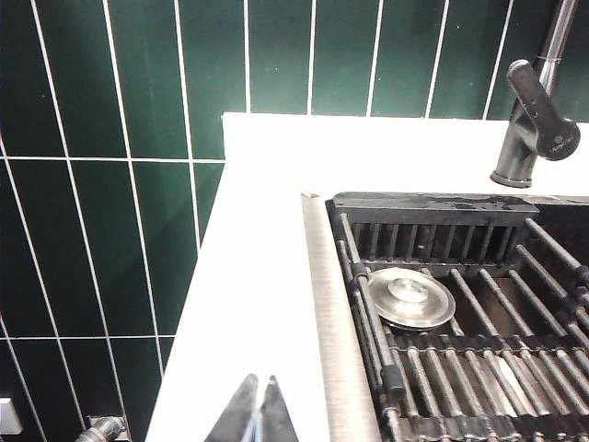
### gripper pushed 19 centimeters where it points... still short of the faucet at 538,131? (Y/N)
Y.

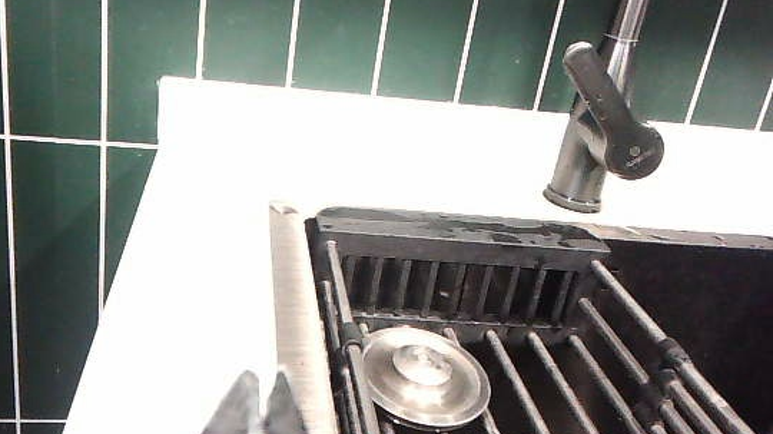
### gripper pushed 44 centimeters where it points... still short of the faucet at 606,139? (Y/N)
N.

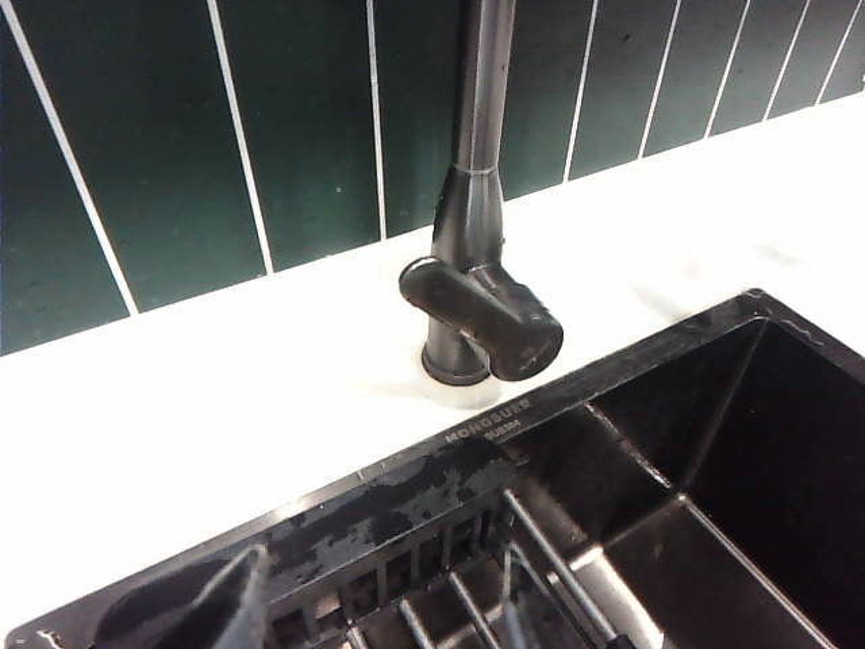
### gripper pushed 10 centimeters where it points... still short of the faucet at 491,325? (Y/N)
Y.

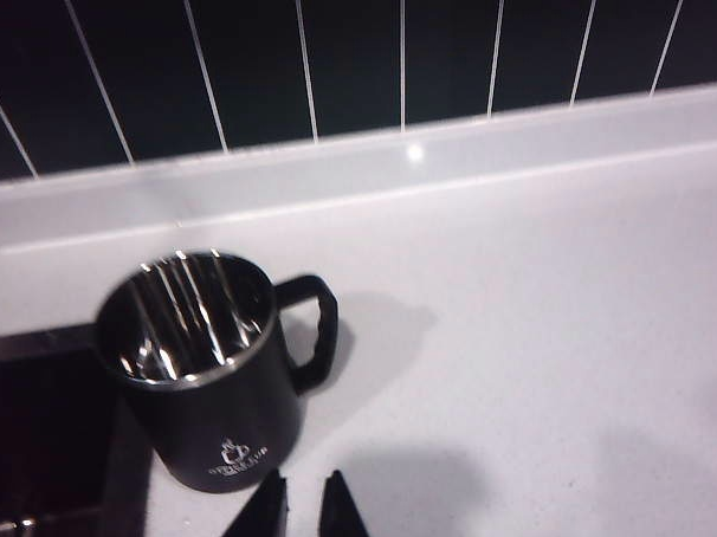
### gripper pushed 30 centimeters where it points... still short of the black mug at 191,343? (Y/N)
N.

